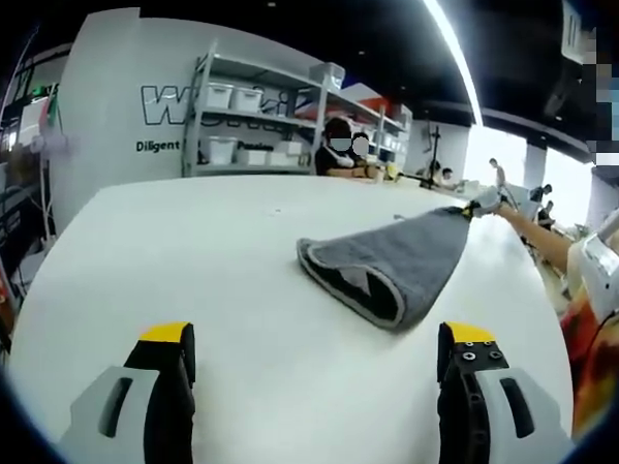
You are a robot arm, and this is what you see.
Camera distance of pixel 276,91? 261.0 cm.
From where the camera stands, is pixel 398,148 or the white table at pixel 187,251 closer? The white table at pixel 187,251.
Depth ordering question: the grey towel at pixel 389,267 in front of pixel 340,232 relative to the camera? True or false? True.
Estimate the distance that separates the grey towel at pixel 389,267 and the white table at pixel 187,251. 25.5 cm.
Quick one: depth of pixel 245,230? 34.9 cm.
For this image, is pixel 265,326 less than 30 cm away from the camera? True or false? True.
